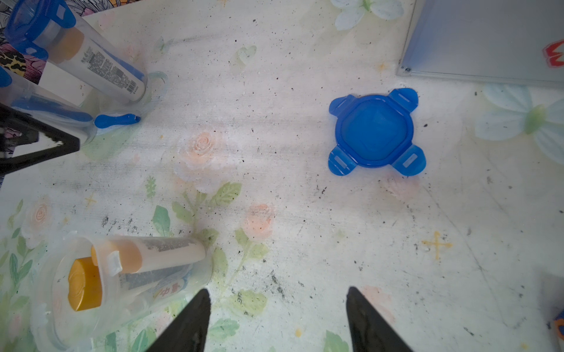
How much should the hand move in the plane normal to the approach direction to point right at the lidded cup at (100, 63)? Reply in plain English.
In the gripper frame, pointing the fingers straight at the lidded cup at (100, 63) calls for a shift of 27.6 centimeters to the left and 10.7 centimeters up.
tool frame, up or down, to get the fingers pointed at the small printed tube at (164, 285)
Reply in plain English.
In gripper coordinates, the vertical direction toward the small printed tube at (164, 285) is down.
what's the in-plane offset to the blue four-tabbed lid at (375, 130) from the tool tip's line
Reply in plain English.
To aim the arm at the blue four-tabbed lid at (375, 130), jog it 11.7 centimeters to the right and 3.5 centimeters up.
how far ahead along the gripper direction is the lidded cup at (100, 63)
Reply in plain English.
Ignoring sideways offset, the lidded cup at (100, 63) is ahead of the fingertips along the gripper's axis by 28.7 centimeters.
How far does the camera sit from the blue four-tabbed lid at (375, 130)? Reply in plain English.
From the lens, the blue four-tabbed lid at (375, 130) is about 23.7 centimeters away.
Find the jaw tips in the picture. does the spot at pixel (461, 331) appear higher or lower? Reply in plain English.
In the picture, the spot at pixel (461, 331) appears lower than the jaw tips.
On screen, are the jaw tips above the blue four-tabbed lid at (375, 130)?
No.
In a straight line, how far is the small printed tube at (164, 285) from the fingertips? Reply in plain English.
From the end effector fingertips to the small printed tube at (164, 285) it is 17.5 centimeters.
